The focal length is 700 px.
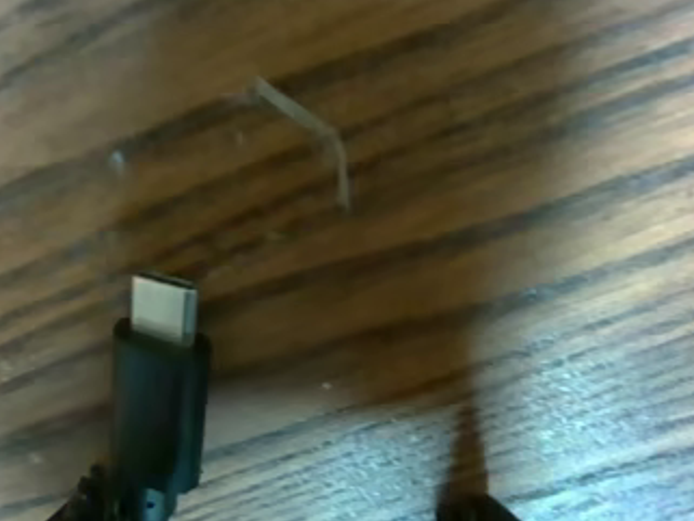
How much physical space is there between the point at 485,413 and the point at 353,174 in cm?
3.6

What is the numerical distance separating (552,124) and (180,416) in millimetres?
54

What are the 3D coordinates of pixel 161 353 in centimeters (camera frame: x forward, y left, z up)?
(8.2, 2.2, -1.1)

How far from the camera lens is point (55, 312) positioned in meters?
0.085

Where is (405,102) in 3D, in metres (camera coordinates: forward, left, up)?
(0.077, -0.006, 0.017)

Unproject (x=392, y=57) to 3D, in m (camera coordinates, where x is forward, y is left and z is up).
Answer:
(0.076, -0.005, 0.022)

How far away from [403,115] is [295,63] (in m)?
0.013

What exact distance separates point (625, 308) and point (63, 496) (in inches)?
3.09

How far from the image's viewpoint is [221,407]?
0.090 meters

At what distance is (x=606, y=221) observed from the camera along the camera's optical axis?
0.270ft

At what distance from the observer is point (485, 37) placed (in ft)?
0.246

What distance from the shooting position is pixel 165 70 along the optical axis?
7.5cm

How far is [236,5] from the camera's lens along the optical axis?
7.3 centimetres

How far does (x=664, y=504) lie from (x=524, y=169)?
0.052 m

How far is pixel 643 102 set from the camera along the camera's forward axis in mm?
78

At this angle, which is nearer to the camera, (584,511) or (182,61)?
(182,61)

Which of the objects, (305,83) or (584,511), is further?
(584,511)

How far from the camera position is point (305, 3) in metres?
0.073

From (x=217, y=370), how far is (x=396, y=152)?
1.39 inches

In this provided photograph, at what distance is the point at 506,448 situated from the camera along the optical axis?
93mm
